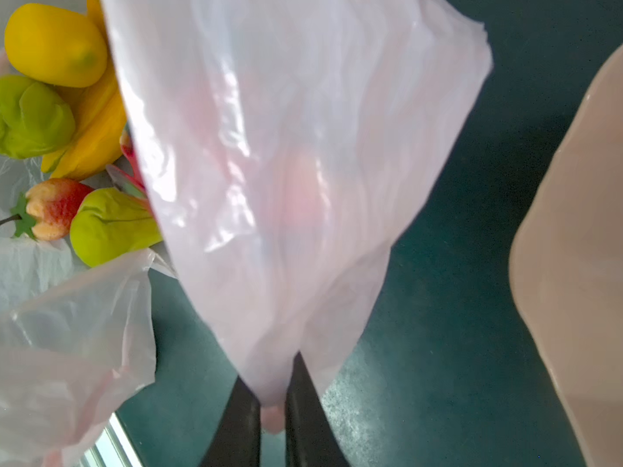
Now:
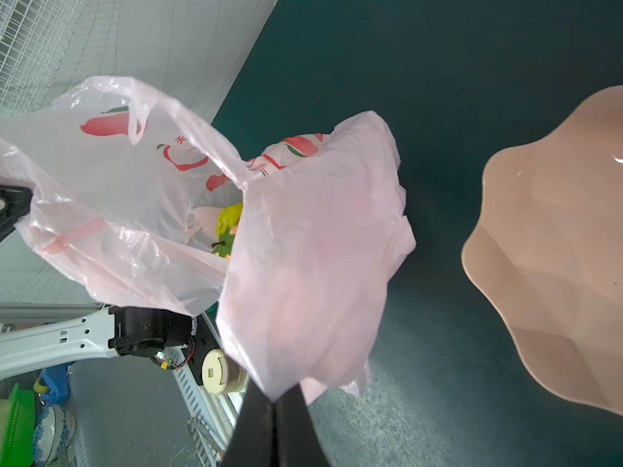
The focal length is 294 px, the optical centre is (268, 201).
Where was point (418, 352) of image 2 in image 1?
[366, 367]
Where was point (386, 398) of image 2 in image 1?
hidden
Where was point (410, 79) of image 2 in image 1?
out of view
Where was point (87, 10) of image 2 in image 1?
out of view
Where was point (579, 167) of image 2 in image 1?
out of view
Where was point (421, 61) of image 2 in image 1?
out of view
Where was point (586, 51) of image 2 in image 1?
out of view
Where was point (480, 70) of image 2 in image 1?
out of view
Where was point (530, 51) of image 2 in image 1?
out of view
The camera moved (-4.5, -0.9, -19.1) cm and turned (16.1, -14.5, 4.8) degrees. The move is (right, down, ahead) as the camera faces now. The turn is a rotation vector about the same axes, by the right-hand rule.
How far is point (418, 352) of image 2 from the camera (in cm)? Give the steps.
In image 1: (366, 367)
Lens distortion: small, but non-square pixels can throw off triangulation
Depth by eye ≈ 33.9 cm
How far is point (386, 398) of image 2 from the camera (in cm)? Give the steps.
In image 1: hidden, so can't triangulate
Depth by eye ≈ 34.6 cm
